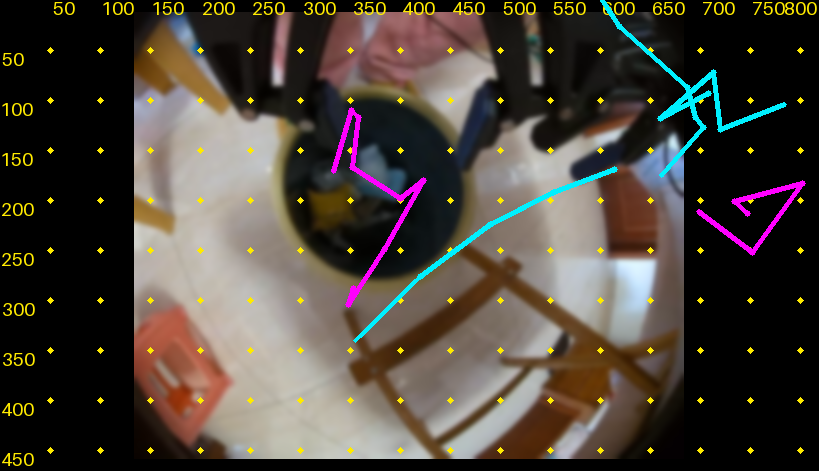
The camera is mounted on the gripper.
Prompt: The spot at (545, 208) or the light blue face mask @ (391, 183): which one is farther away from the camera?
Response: The spot at (545, 208) is more distant.

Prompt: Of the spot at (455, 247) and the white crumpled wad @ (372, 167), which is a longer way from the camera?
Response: The white crumpled wad @ (372, 167) is farther.

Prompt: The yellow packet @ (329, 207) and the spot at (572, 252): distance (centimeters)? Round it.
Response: Roughly 119 cm.

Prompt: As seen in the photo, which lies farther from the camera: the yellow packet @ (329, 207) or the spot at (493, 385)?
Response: The farther one is the spot at (493, 385).

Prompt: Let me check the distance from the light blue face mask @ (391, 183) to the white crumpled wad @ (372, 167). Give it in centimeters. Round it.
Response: About 4 cm apart.

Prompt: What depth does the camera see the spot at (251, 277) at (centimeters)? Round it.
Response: Estimated at 35 cm.

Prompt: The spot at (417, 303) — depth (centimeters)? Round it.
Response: Depth: 50 cm.

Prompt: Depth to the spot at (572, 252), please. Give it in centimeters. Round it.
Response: I'd say 89 cm.

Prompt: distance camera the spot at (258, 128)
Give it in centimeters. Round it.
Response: About 36 cm from the camera.

